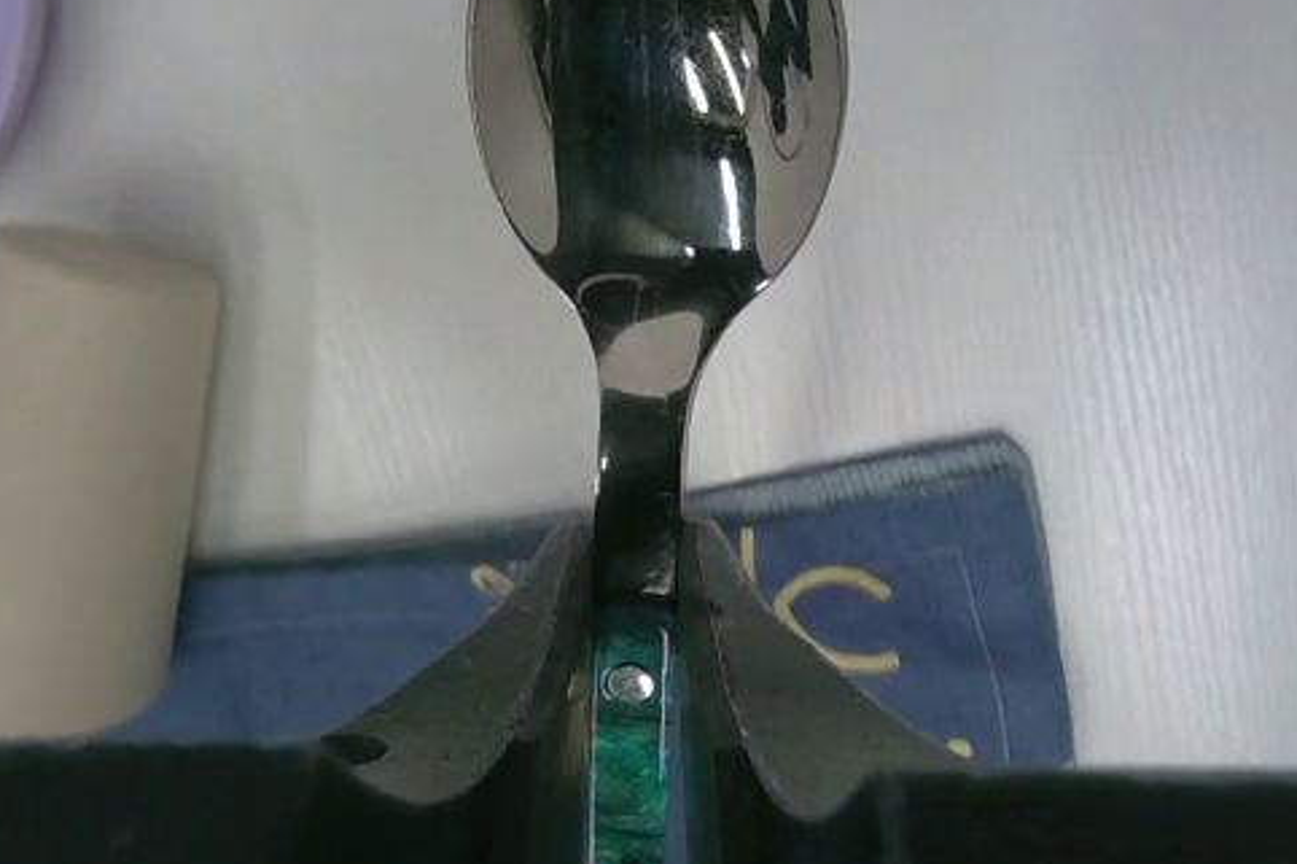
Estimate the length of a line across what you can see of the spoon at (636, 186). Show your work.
Actual size ≈ 3.8 cm
Endpoints: (507, 212), (834, 147)
Size in pixels = √((834 − 507)² + (212 − 147)²) = 333 px
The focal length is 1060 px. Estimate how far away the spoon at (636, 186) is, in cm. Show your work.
Depth = focal length × actual size ÷ size in pixels = 1060 × 3.8 ÷ 333 = 12.1 cm
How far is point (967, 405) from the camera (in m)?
0.287
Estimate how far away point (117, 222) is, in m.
0.324
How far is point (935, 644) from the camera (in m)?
0.297
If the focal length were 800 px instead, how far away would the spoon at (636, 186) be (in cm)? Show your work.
Depth = focal length × actual size ÷ size in pixels = 800 × 3.8 ÷ 333 = 9.1 cm
